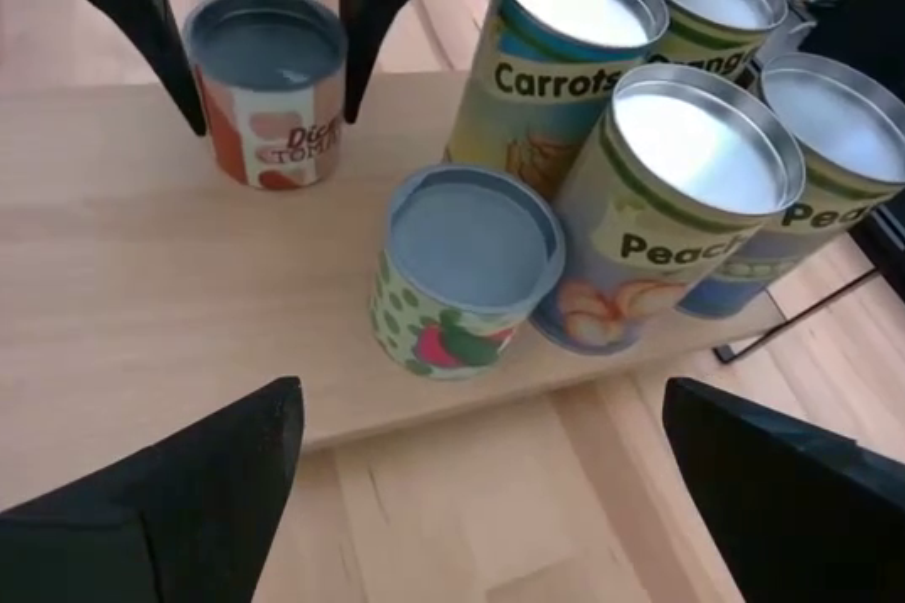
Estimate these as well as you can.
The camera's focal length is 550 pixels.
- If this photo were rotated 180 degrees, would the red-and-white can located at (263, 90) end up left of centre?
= no
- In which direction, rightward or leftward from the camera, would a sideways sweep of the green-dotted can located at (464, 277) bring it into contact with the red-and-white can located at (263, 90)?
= leftward
